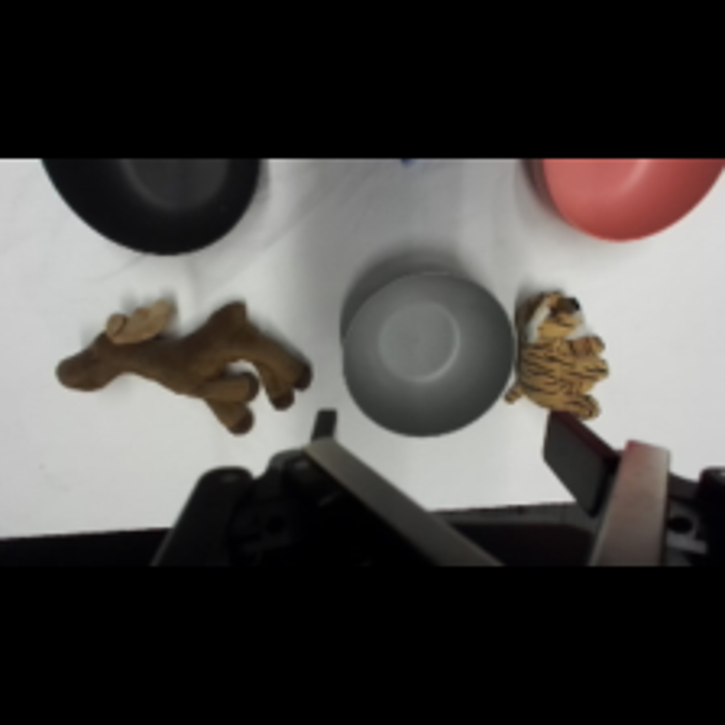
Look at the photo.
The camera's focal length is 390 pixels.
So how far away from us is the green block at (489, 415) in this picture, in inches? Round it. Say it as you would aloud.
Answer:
not in this picture
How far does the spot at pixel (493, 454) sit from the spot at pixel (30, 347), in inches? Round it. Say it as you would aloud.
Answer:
twenty-one inches
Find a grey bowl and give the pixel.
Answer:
(428, 354)
